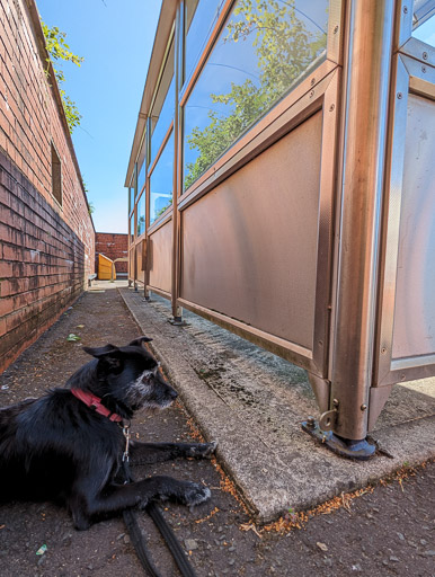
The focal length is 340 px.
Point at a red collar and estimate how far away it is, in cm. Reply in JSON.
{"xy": [95, 404], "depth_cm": 70.6}
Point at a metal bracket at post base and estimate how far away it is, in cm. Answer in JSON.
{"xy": [338, 442], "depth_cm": 76.8}
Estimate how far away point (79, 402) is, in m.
0.710
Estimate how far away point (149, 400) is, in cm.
80.1
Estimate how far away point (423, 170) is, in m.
0.758
